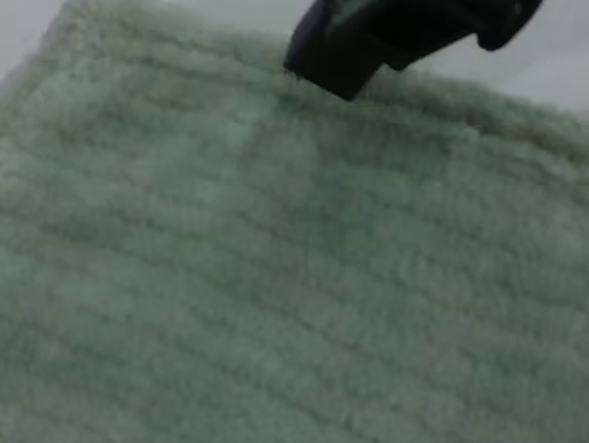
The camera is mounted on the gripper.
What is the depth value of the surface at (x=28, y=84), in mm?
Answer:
322
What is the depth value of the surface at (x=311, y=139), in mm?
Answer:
295
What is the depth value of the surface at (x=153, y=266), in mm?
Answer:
282
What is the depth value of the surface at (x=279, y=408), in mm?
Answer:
255
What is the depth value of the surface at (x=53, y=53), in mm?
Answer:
326
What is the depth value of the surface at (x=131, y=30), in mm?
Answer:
323
